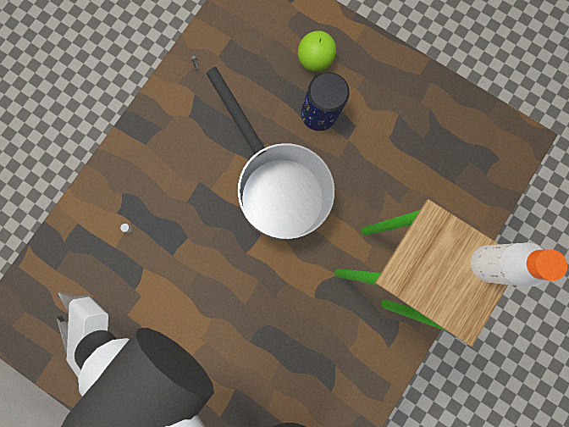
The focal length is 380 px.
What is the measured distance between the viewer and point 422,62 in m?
0.831

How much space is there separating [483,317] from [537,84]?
57.93 inches

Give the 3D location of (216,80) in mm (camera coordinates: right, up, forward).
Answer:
(-120, 233, 665)

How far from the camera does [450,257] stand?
19.26 inches

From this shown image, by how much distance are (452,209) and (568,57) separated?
1.279 metres

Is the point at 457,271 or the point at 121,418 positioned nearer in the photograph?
the point at 121,418

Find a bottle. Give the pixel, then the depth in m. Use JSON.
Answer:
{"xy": [517, 264], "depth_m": 0.414}

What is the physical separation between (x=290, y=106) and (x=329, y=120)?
0.340 ft

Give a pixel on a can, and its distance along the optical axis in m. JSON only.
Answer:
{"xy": [324, 101], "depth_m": 0.688}

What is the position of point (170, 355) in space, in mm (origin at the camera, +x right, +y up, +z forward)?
(-121, -149, 397)

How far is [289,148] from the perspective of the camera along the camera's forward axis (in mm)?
707

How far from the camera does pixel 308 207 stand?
771 millimetres

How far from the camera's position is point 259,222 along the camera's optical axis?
2.490 ft

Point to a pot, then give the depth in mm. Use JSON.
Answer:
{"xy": [278, 180], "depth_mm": 772}

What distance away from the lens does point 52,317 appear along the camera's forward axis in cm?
70.8

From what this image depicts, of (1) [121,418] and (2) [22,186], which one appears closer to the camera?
(1) [121,418]

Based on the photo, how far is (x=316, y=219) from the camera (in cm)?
76.9

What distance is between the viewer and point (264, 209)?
2.502 ft

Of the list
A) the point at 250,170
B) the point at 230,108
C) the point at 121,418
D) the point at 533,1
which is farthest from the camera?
the point at 533,1

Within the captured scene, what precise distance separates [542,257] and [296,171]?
0.461 meters
